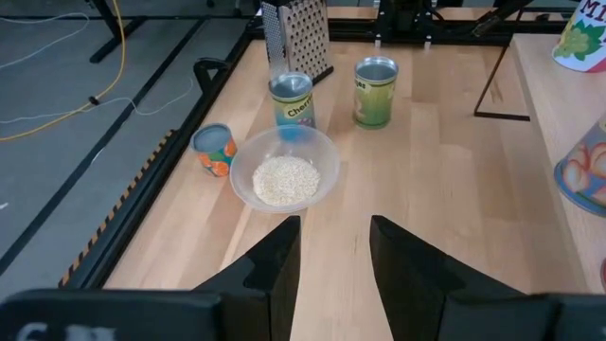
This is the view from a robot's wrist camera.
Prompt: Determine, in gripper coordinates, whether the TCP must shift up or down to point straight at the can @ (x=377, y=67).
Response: In the gripper frame, pointing straight at the can @ (x=377, y=67) requires the gripper to move up.

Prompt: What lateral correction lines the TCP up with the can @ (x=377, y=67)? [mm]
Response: Close to 102 mm to the right.

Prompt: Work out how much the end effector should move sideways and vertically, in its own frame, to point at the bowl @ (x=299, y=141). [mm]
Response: Move 22 mm to the left and 63 mm down.

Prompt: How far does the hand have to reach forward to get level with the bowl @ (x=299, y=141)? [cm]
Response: 37.9 cm from the fingertips.

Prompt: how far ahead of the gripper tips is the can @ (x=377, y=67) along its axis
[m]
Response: About 0.418 m along the axis.

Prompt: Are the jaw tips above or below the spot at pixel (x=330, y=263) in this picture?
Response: In the picture, the jaw tips are above the spot at pixel (x=330, y=263).

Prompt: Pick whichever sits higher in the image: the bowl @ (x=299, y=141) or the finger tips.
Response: In the image, the bowl @ (x=299, y=141) appears higher than the finger tips.

